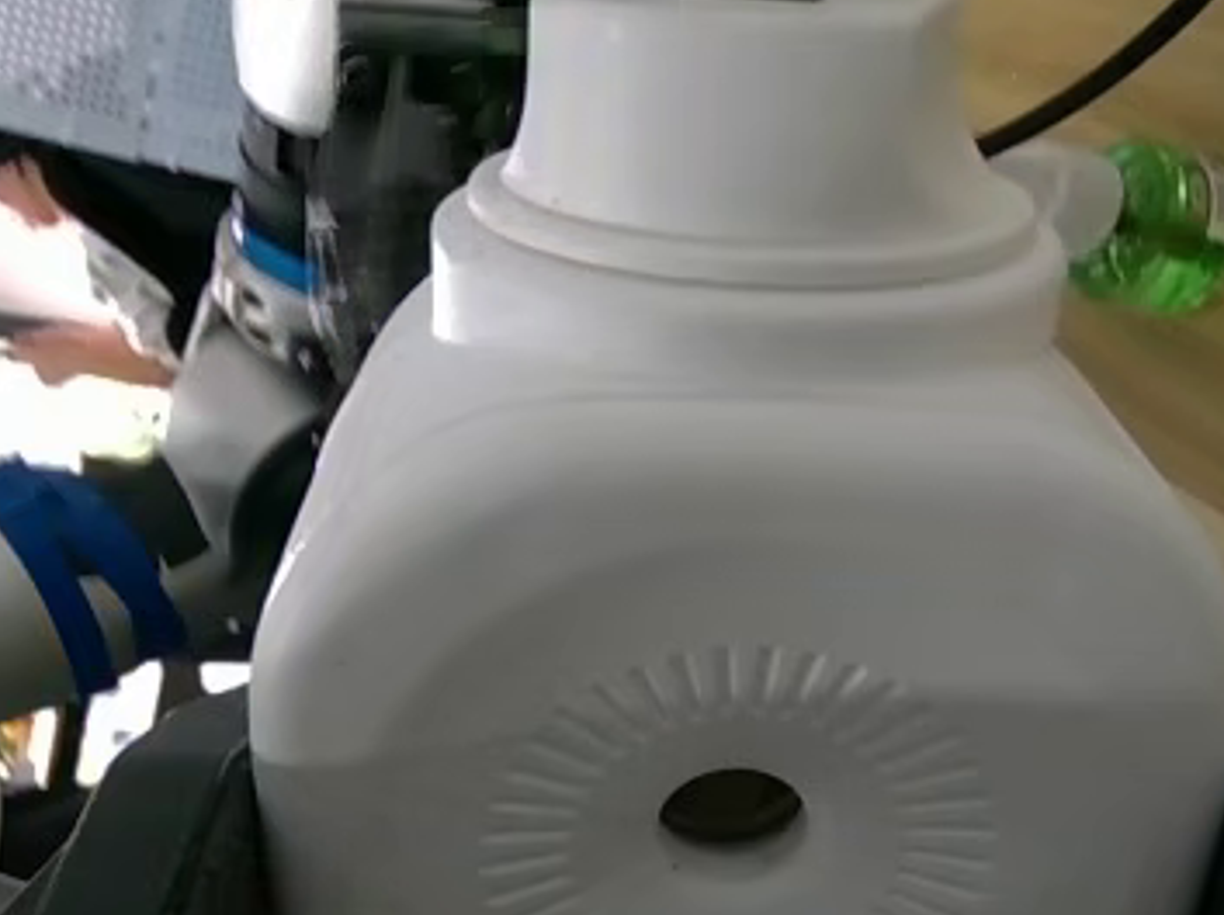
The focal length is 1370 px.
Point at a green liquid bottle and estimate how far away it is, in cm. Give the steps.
Position in the image: (1180, 240)
Edge pixels: (1141, 309), (1191, 154)
Size in the image = √((1191 - 1141)² + (309 - 154)²) = 163 px
Physical size ≈ 4.1 cm
Distance = focal length · physical size / size in the image = 1370 · 4.1 / 163 = 34.5 cm
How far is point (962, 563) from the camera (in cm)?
7.0
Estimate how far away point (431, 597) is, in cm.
6.9
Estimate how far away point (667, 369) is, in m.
0.070
